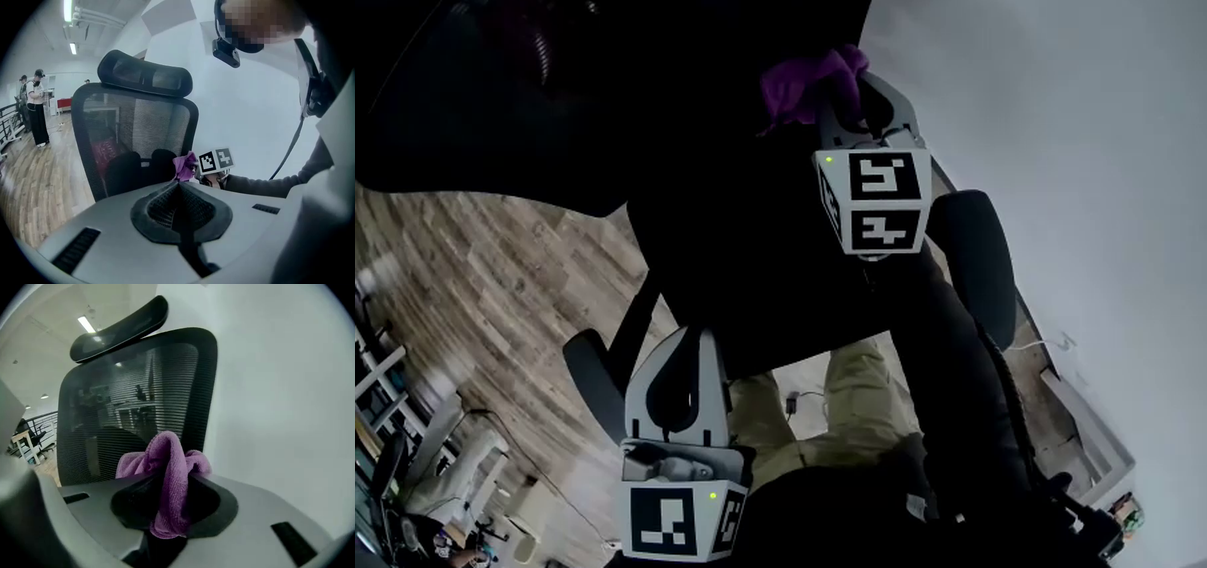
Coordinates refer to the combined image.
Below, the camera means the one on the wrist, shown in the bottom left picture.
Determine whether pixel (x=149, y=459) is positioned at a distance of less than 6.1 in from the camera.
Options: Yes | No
Yes
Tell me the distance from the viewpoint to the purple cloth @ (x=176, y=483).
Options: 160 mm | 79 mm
79 mm
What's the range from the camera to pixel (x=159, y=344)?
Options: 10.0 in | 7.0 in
7.0 in
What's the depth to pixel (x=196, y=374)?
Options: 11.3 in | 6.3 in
6.3 in
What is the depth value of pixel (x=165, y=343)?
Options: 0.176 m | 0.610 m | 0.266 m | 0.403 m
0.176 m
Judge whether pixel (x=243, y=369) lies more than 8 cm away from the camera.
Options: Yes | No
Yes
